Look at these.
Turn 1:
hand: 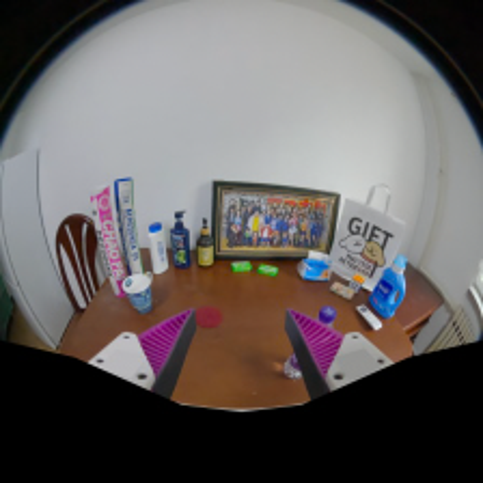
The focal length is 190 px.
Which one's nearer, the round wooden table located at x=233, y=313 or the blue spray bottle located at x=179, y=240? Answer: the round wooden table
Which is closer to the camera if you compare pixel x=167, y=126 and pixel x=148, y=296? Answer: pixel x=148, y=296
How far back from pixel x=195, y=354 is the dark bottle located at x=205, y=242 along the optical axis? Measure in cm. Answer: 32.2 cm
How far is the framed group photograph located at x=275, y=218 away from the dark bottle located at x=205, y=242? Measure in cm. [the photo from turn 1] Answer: 32.6 cm
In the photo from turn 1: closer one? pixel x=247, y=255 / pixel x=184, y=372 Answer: pixel x=184, y=372
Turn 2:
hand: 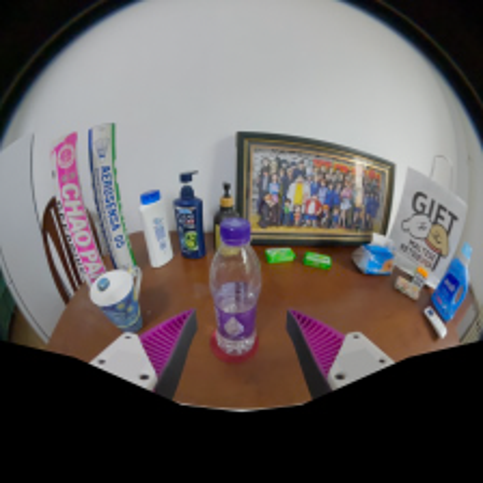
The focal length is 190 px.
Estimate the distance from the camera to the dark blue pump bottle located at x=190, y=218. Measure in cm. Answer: 46.7 cm
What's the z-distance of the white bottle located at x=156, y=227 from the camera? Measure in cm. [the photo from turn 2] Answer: 44.5 cm
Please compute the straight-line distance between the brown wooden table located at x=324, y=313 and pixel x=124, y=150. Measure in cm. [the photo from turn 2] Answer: 77.7 cm
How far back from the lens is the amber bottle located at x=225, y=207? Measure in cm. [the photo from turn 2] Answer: 48.6 cm
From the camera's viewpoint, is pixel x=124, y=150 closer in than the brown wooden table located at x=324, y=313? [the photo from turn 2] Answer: no
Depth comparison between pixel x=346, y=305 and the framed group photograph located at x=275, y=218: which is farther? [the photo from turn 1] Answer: the framed group photograph located at x=275, y=218
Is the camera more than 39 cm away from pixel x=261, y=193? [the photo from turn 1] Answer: yes
